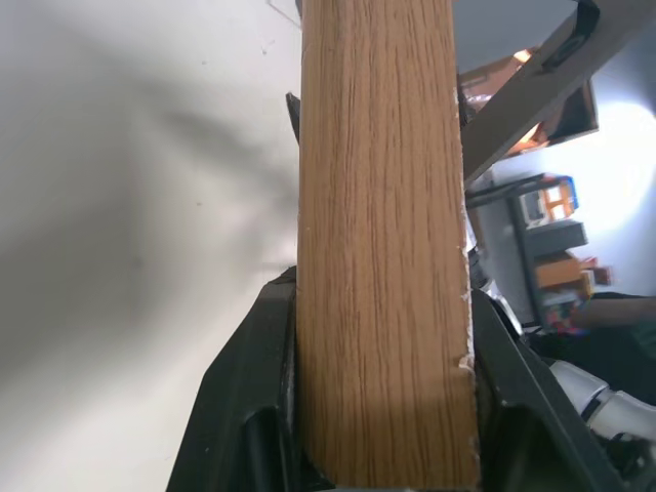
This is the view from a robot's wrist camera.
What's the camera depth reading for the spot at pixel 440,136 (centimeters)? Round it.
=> About 7 cm from the camera.
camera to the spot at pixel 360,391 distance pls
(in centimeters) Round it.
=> Its depth is about 6 cm.
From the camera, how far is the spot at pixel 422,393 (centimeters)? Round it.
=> I'd say 6 cm.
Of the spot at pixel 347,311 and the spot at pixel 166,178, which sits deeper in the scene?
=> The spot at pixel 166,178 is further.
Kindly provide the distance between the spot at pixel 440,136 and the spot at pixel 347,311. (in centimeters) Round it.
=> Around 3 cm, point to point.
